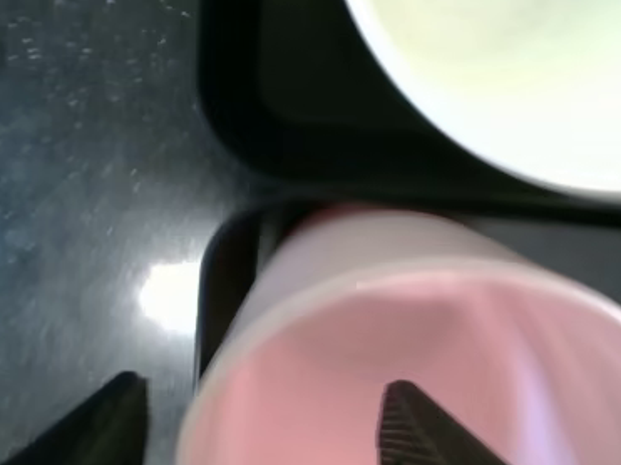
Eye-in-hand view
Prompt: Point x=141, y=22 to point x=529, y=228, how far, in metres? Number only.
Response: 0.12

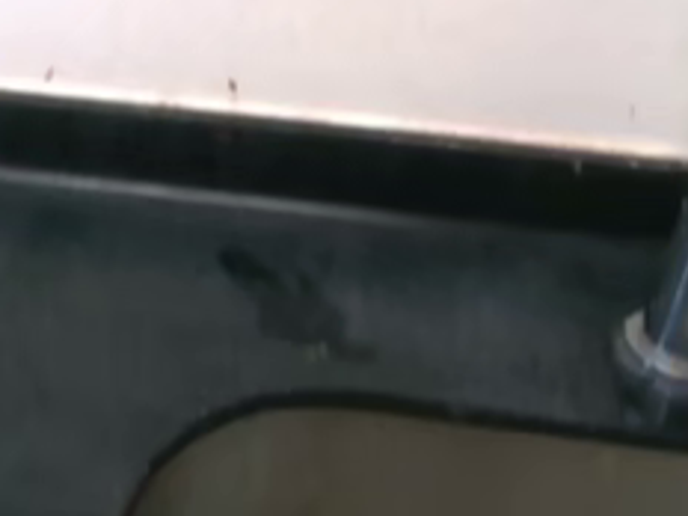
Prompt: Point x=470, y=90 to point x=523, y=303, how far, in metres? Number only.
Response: 0.12

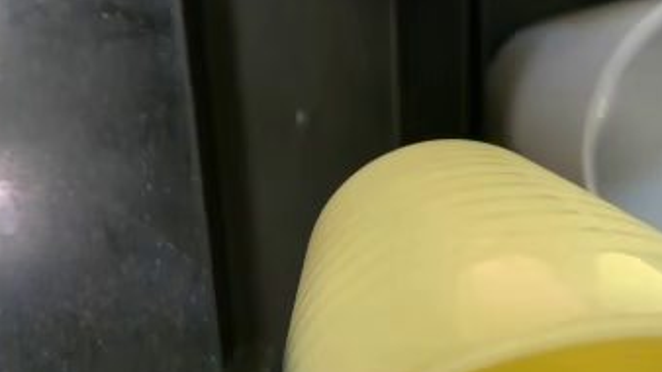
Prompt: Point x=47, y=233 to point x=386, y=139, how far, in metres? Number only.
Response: 0.13

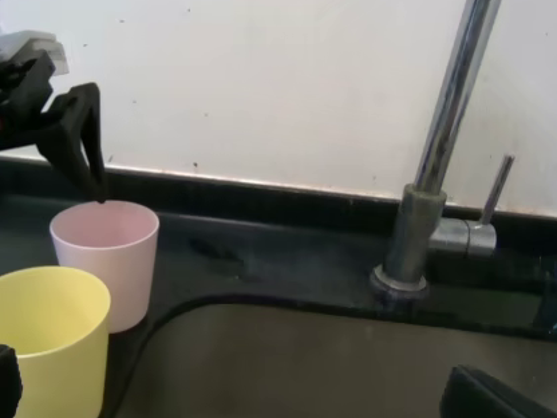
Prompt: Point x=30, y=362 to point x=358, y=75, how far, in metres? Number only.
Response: 0.41

